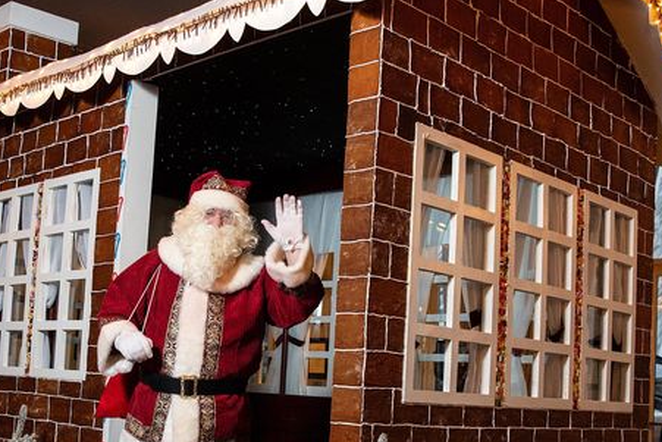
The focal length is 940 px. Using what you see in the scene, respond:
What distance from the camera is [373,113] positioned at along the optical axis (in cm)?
323

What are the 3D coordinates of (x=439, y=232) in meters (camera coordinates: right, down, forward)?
(0.40, 0.05, 3.50)

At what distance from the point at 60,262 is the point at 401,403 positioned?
2205mm

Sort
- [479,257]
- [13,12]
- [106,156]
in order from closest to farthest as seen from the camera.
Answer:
1. [479,257]
2. [106,156]
3. [13,12]

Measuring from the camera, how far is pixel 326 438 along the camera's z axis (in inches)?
204

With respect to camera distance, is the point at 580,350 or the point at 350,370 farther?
the point at 580,350

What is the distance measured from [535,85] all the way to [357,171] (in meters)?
1.25

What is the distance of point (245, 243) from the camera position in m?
3.69

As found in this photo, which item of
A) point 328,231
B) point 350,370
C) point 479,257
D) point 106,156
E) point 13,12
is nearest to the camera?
point 350,370

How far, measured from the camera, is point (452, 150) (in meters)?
3.58

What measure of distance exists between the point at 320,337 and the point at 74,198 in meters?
2.56

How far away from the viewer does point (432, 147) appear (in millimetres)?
3492

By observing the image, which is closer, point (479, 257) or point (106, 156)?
point (479, 257)

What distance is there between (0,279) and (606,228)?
316cm

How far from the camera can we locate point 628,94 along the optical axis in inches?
192

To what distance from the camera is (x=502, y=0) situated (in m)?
3.96

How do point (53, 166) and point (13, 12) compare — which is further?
point (13, 12)

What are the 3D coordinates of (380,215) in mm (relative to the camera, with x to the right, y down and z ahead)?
(166, -16, 3196)

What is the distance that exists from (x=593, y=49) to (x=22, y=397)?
10.9 ft

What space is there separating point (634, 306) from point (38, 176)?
3.12m

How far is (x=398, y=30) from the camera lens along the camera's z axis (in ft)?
11.0

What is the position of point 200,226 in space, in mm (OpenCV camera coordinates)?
(-508, 25, 3630)

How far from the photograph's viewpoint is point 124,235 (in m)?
4.27
